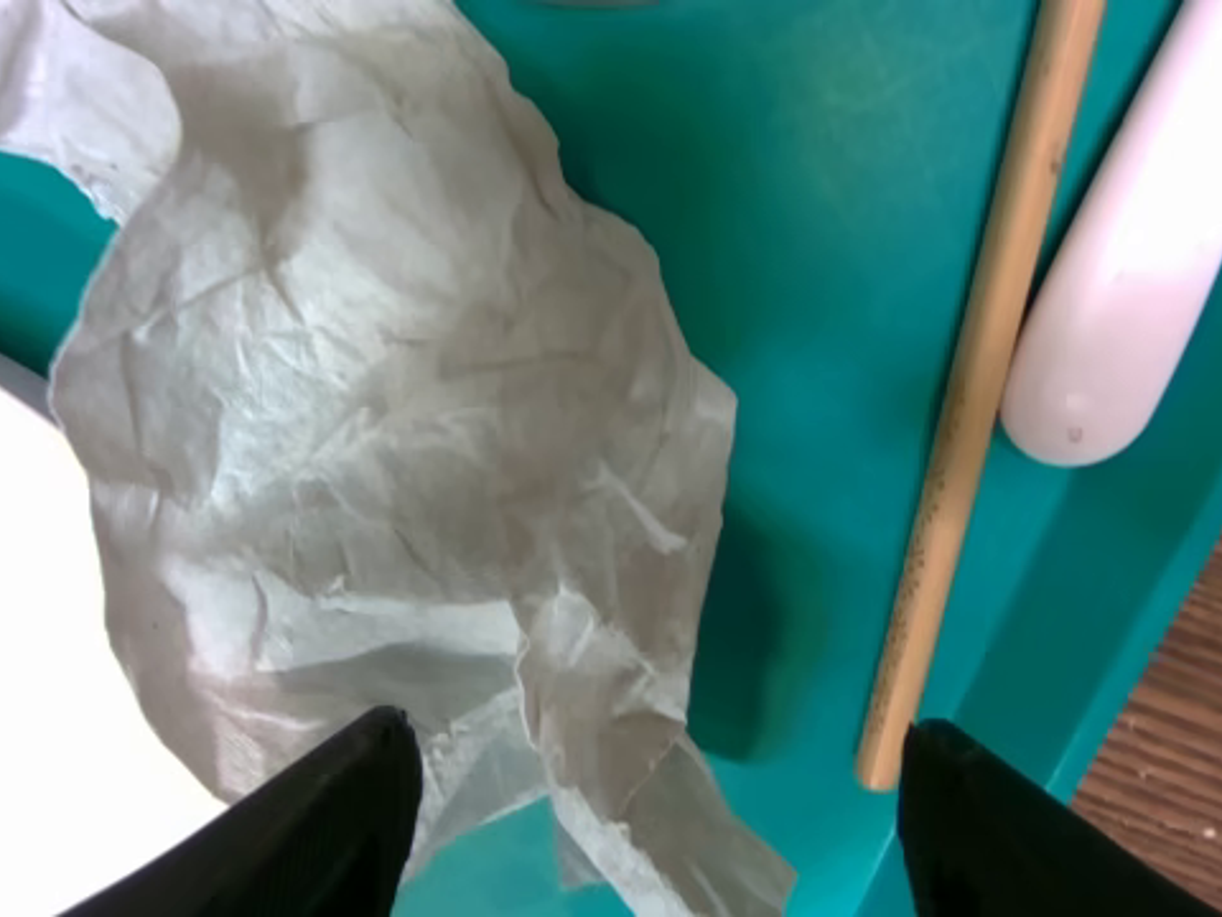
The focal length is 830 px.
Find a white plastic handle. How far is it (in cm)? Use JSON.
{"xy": [1144, 230], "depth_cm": 11.0}
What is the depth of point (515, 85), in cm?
11.4
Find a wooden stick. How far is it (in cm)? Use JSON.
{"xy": [978, 383], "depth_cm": 12.0}
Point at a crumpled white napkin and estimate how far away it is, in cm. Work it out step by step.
Position in the image: (380, 434)
Opposite edges: (103, 567), (661, 278)
Apparent size = sqrt((661 - 103)^2 + (567 - 278)^2) = 628 px
Actual size: about 7.3 cm
Depth = focal length * actual size / apparent size = 830 * 7.3 / 628 = 9.6 cm
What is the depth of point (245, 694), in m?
0.105
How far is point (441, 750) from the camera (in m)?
0.118
